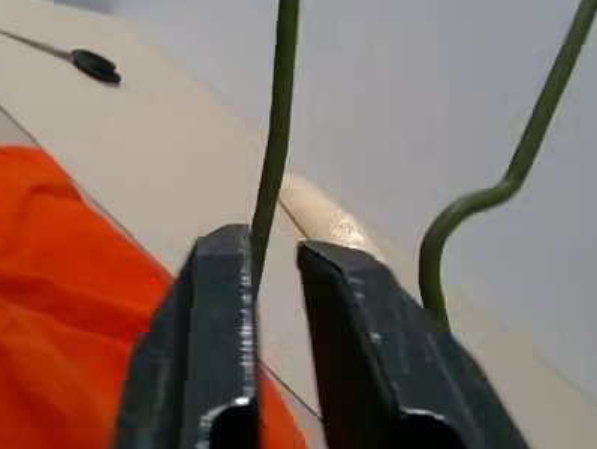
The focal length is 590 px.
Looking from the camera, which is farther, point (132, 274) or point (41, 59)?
point (41, 59)

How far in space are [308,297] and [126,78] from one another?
2.162 feet

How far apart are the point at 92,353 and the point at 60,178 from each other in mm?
150

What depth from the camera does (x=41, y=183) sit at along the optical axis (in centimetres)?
35.7

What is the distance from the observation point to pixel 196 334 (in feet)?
0.219

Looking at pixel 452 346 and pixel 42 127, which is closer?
pixel 452 346

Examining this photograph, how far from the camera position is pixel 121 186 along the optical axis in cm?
46.2

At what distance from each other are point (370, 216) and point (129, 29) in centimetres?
44.0

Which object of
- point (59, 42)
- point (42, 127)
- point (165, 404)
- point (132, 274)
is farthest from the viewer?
point (59, 42)

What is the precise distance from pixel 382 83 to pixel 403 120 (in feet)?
0.164

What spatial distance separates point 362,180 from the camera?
0.715m

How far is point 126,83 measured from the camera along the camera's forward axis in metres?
0.681

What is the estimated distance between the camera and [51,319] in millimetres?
268

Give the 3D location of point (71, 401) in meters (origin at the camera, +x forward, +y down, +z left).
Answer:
(0.225, 0.069, 0.088)

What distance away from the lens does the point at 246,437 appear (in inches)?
2.40

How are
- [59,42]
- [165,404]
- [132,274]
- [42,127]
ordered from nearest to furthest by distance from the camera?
1. [165,404]
2. [132,274]
3. [42,127]
4. [59,42]

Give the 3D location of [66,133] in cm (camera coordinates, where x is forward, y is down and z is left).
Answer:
(48.9, -7.7, 19.7)

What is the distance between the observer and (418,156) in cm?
68.7

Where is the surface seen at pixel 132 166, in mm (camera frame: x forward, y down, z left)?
(504, -50, 143)

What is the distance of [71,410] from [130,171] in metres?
0.303

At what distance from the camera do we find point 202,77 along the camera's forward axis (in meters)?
0.791

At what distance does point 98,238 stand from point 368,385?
301 millimetres

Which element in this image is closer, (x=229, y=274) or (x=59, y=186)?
(x=229, y=274)
